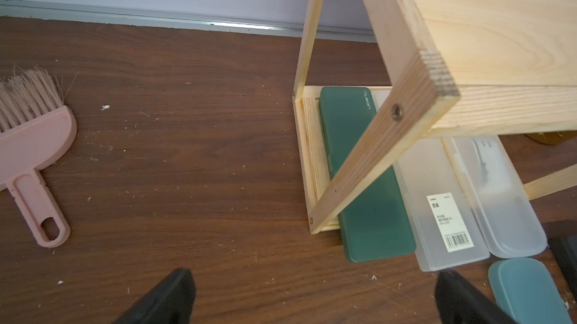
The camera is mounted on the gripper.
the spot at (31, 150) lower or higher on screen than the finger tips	Higher
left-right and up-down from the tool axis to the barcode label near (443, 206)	Right: 14.3 cm / down: 10.3 cm
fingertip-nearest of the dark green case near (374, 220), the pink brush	The dark green case
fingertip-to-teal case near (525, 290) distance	32.9 cm
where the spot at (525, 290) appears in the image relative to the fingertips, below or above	Below
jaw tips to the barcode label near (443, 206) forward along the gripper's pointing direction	14.4 cm
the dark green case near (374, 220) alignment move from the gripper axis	Right: 6.0 cm / down: 10.0 cm
